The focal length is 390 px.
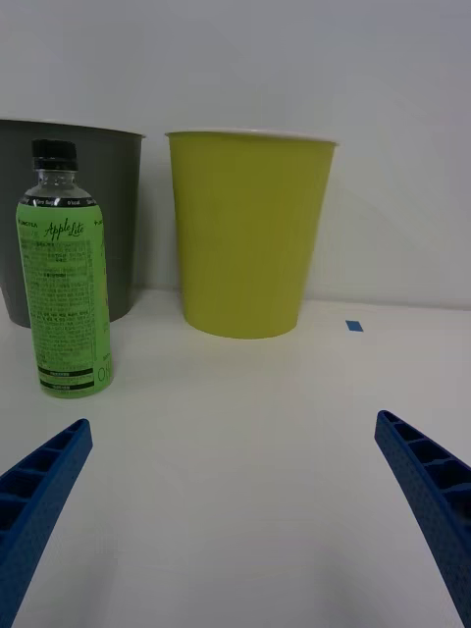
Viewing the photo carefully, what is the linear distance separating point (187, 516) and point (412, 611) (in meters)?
0.125

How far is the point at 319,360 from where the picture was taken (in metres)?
0.429

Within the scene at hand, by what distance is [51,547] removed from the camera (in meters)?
0.206

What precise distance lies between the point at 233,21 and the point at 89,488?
54.4 centimetres

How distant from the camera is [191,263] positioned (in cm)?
46.0

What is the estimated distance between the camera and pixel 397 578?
20.1cm

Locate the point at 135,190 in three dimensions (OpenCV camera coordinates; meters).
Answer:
(-0.124, -0.156, 0.484)

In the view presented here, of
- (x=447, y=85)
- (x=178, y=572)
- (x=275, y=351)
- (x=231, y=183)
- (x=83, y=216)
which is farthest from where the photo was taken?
(x=447, y=85)

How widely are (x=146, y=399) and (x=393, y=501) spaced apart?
20.9 cm

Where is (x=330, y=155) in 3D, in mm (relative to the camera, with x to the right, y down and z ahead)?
(105, -175, 420)

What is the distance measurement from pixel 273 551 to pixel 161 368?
8.62 inches

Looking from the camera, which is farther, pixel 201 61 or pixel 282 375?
pixel 201 61

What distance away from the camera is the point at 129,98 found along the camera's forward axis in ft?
1.696

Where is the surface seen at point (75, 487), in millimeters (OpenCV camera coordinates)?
(-102, 110, 244)

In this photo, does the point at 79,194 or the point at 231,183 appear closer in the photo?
the point at 79,194

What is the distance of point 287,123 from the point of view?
1.731 ft

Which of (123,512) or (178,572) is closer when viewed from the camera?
(178,572)

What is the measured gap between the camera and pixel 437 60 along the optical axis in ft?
1.623

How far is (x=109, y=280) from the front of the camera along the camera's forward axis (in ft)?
1.555

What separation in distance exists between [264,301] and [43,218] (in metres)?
0.256

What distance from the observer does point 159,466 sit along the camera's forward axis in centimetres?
26.6

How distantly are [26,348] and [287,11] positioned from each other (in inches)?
20.18

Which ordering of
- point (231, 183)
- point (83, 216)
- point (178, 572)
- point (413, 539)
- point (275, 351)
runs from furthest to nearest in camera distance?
point (275, 351), point (231, 183), point (83, 216), point (413, 539), point (178, 572)
